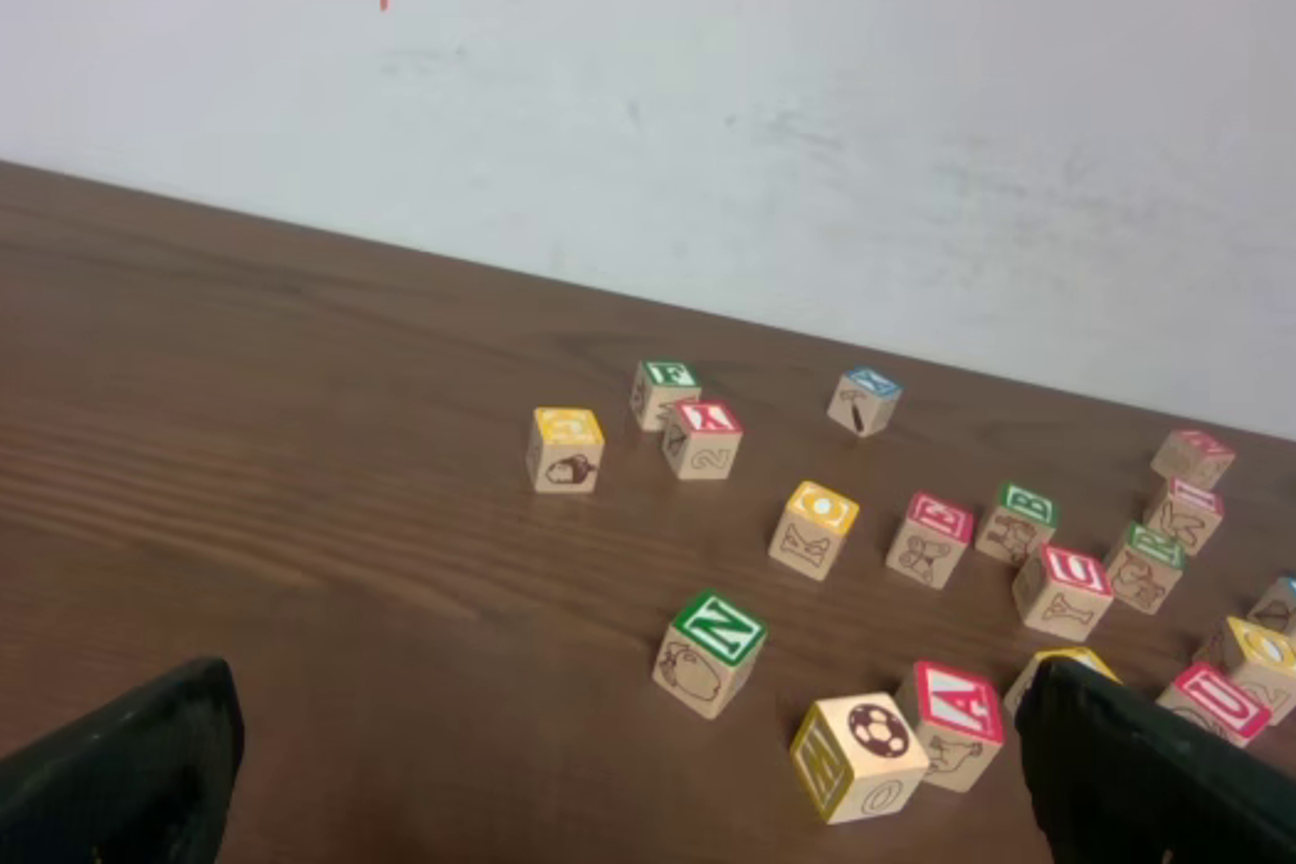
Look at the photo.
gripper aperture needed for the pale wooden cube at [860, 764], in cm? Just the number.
4.1

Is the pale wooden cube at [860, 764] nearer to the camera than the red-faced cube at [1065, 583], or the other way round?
pale wooden cube

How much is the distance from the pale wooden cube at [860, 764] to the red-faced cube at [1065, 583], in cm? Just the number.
16.8

